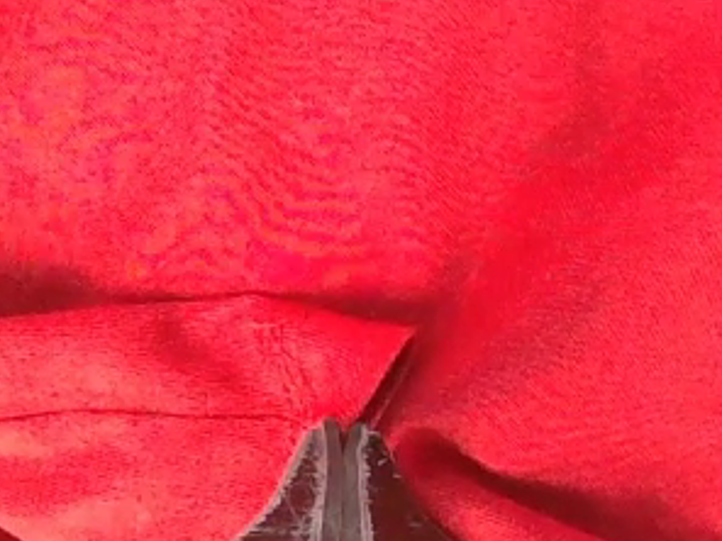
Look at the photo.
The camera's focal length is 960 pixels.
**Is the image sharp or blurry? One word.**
Blurry

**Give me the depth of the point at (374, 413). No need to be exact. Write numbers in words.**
six inches

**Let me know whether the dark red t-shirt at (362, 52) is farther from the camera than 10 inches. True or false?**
false

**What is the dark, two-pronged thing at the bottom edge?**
The gripper's fingers

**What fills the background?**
Creased fabric fills the whole background.

